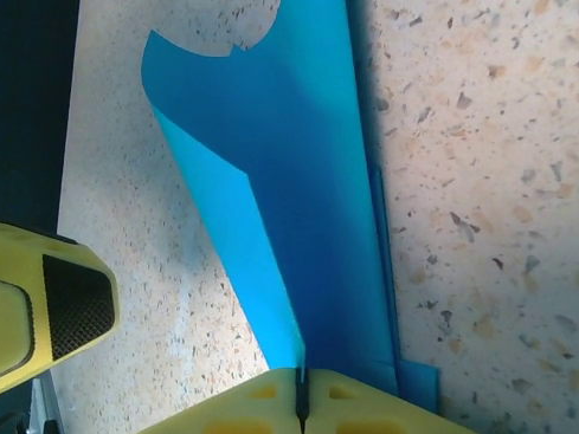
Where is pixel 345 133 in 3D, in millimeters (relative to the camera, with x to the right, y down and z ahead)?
(12, -19, 104)

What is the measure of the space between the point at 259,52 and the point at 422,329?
0.090m

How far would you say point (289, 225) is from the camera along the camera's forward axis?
0.366 feet

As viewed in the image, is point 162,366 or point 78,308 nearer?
point 78,308

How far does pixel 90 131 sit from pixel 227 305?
12.58 inches

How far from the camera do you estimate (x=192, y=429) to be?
2.62 inches

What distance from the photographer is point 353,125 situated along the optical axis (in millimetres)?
102

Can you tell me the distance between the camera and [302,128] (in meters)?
0.114

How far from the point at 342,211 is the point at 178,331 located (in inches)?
4.79

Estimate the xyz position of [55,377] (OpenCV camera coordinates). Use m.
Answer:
(-0.252, 0.173, 0.497)

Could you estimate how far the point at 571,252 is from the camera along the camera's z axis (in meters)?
0.065

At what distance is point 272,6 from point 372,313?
0.339 ft

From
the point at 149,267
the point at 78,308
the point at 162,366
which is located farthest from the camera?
the point at 149,267

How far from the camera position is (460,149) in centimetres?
8.3

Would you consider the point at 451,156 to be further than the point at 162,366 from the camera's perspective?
No

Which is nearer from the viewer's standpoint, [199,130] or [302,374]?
[302,374]

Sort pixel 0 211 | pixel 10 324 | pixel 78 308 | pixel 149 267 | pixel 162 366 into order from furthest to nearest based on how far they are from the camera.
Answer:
pixel 0 211, pixel 149 267, pixel 162 366, pixel 78 308, pixel 10 324

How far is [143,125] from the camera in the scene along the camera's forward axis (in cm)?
26.5

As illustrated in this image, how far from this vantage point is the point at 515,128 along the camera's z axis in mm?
74

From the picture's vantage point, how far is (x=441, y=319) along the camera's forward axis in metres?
0.083

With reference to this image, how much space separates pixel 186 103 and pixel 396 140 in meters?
0.070

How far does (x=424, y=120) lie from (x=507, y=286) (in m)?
0.036

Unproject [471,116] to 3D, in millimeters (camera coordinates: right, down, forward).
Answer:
(32, -18, 81)
